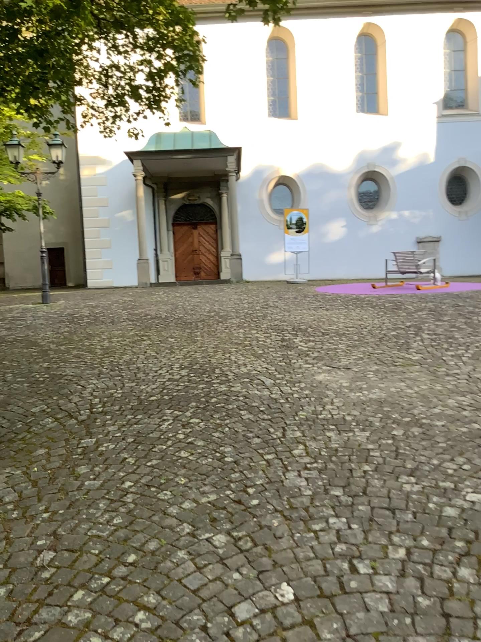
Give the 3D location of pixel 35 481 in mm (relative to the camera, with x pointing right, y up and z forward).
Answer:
(-1146, -938, 2979)

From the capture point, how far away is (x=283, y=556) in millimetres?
2062

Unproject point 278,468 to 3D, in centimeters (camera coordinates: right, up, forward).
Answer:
(21, -85, 290)

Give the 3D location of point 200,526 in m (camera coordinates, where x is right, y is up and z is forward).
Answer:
(-0.17, -0.93, 2.33)

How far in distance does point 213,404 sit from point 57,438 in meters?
1.20

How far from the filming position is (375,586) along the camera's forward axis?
1.85m

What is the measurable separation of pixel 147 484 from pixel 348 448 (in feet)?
3.86

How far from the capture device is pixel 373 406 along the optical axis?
3928 mm

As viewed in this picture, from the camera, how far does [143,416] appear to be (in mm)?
3998

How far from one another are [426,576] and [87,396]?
3394 mm

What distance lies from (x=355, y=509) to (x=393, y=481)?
0.36 m

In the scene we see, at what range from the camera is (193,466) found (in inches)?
118

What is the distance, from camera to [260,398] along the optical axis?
14.1 ft

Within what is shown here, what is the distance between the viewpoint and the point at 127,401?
4.42 m

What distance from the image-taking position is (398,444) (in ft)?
10.3

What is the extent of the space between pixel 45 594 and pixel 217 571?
2.07ft

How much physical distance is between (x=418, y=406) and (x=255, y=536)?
6.74ft

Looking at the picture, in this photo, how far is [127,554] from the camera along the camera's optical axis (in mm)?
2146
